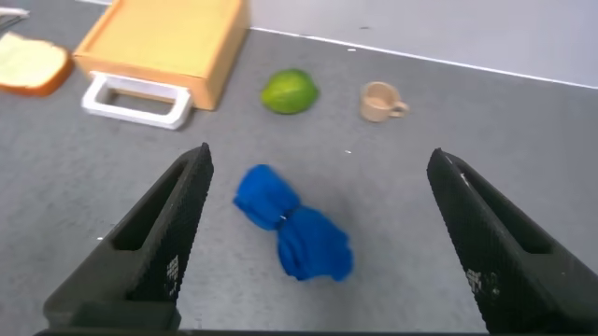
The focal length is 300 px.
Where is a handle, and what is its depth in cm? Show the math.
Pixel: (106, 82)
Opposite edges: (87, 90), (188, 110)
Apparent span = sqrt((188 - 87)^2 + (110 - 90)^2) = 103 px
Physical span: about 15.3 cm
Depth = focal length * physical span / apparent span = 300 * 15.3 / 103 = 44.6 cm
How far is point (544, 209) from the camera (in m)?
0.426
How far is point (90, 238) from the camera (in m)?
0.385
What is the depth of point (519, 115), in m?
0.502
